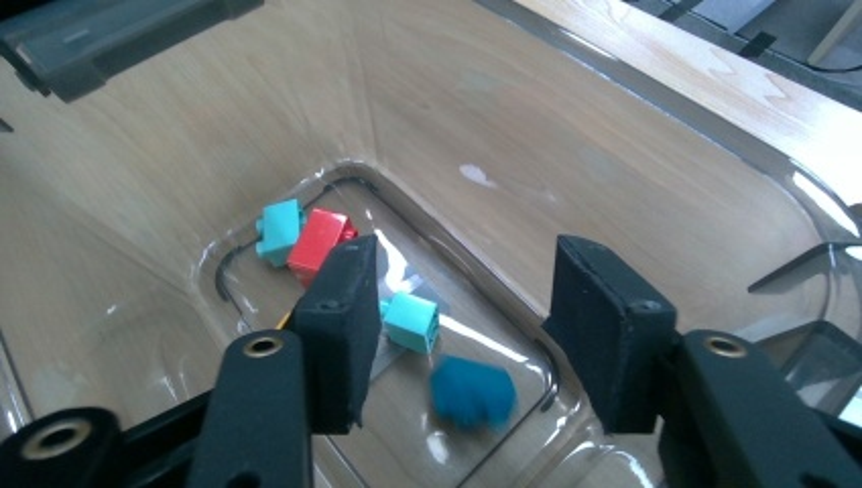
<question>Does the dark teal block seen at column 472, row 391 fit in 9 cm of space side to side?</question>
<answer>yep</answer>
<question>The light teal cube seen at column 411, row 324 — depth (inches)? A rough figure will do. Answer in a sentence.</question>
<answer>In camera coordinates, the light teal cube seen at column 411, row 324 has a depth of 7 in.</answer>
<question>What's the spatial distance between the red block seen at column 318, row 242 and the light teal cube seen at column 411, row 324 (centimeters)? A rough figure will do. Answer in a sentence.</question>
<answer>The light teal cube seen at column 411, row 324 lies at a distance from the red block seen at column 318, row 242 of about 6 cm.</answer>
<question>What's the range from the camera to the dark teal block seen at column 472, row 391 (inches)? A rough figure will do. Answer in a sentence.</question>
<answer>From the viewpoint of this photo, the dark teal block seen at column 472, row 391 is 8 in away.</answer>
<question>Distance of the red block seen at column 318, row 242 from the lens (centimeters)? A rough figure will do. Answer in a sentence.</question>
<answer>The camera is separated from the red block seen at column 318, row 242 by 21 cm.</answer>
